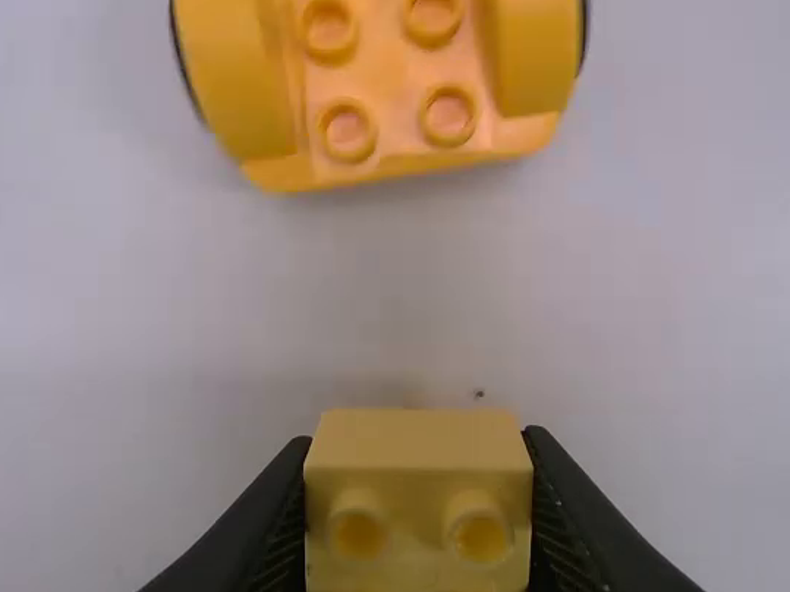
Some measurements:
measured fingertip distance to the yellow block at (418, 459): 0.016 m.
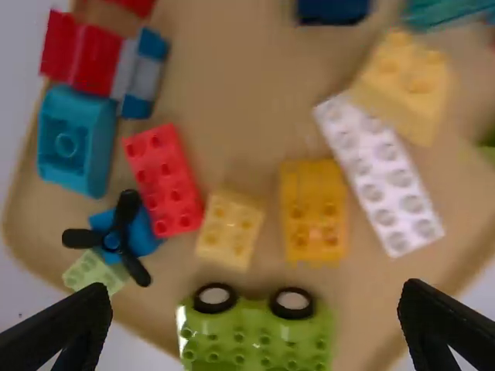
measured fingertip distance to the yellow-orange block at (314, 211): 0.075 m.
